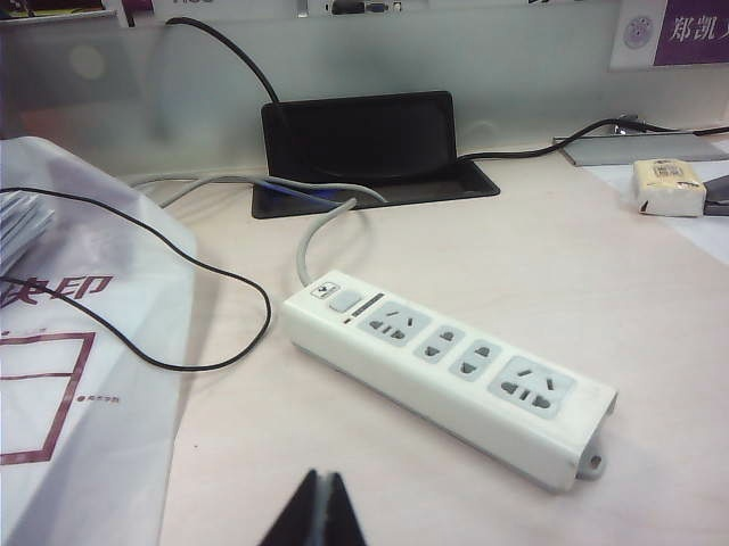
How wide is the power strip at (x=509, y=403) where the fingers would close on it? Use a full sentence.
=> The breadth of the power strip at (x=509, y=403) is about 5.9 cm.
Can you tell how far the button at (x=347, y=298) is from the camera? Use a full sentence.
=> The estimated depth of the button at (x=347, y=298) from the camera is 33.3 cm.
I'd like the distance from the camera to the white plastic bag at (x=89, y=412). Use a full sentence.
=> The white plastic bag at (x=89, y=412) appears at a camera distance of 27.6 cm.
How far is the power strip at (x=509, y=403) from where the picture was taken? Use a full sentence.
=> Measured from the camera, the power strip at (x=509, y=403) is 25.3 cm away.
